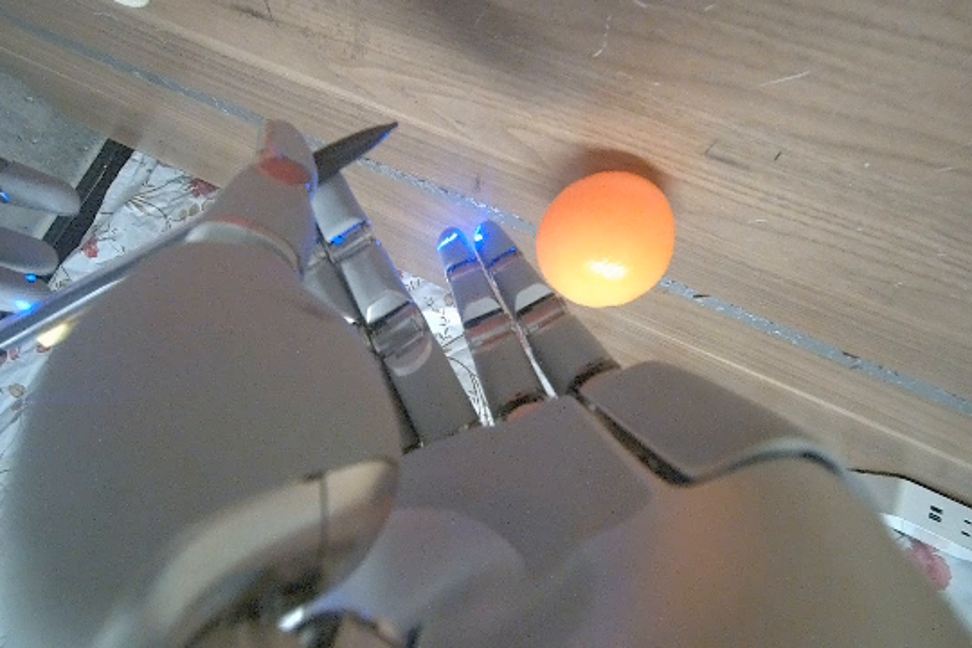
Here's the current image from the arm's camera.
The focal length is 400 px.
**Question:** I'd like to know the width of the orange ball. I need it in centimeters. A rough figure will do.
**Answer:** 7 centimetres

